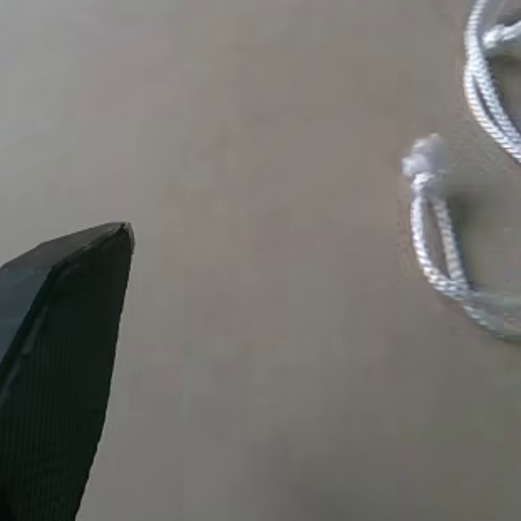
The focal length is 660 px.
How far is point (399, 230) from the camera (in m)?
0.14
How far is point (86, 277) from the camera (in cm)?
7.9
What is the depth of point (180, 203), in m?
0.13
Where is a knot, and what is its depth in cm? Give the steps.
Location: (426, 166)
Opposite edges: (402, 160), (447, 165)
Apparent size = √((447 − 402)² + (165 − 160)²) = 45 px
Actual size ≈ 1.0 cm
Distance from the camera = focal length × actual size / apparent size = 660 × 1.0 / 45 = 14.7 cm
